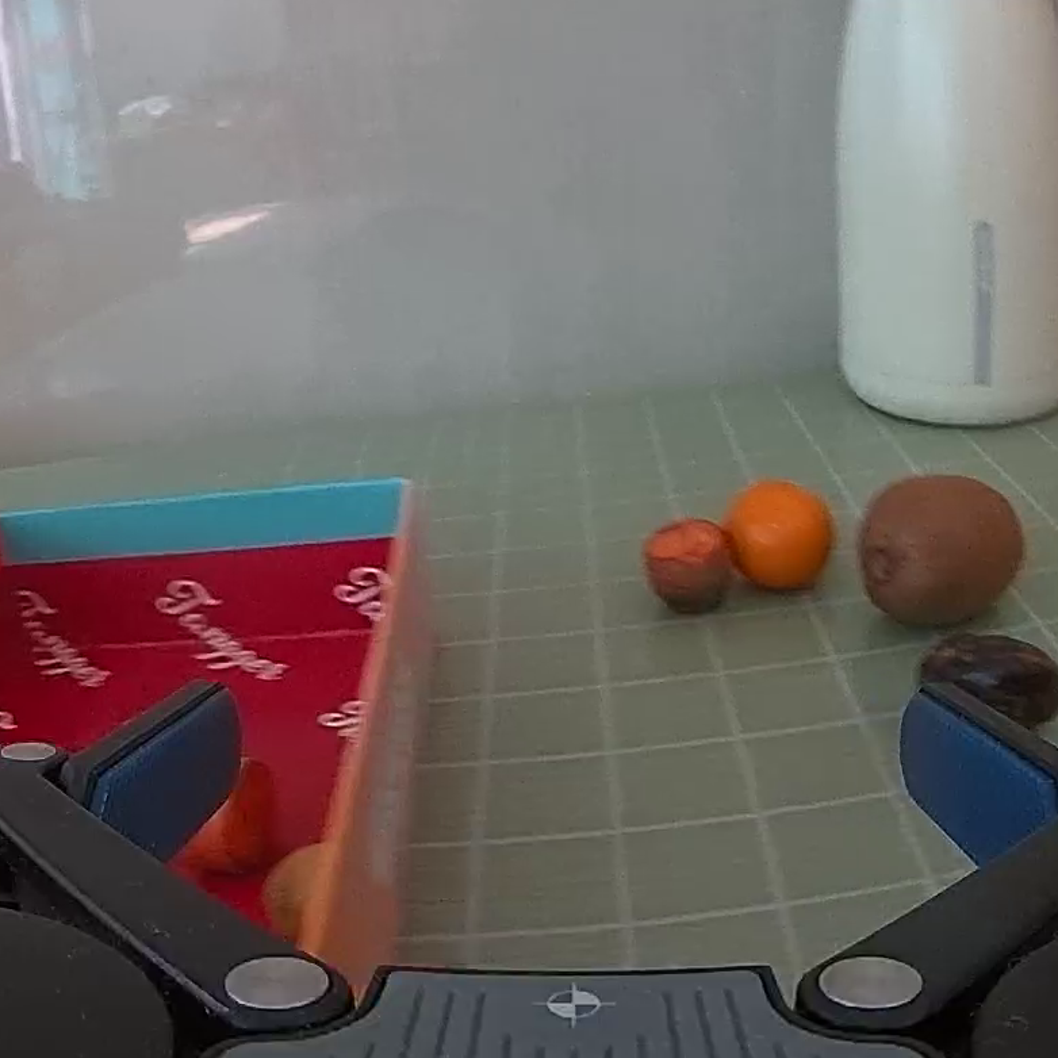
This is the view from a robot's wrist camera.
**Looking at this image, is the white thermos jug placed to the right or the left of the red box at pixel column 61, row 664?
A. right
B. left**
A.

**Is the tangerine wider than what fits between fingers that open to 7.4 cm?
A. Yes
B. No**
B.

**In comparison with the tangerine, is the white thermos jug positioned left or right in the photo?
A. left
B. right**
B.

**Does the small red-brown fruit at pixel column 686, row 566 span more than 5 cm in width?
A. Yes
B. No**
B.

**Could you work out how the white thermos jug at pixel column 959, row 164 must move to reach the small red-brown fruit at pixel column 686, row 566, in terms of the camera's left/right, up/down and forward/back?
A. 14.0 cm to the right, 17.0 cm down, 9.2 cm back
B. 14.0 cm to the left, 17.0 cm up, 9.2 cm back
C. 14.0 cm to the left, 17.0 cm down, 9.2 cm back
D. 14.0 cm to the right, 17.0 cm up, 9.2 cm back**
C.

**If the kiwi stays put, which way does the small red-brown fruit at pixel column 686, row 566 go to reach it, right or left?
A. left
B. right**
B.

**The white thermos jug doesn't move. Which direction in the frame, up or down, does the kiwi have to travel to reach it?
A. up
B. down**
A.

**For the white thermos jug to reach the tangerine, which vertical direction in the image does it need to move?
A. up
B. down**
B.

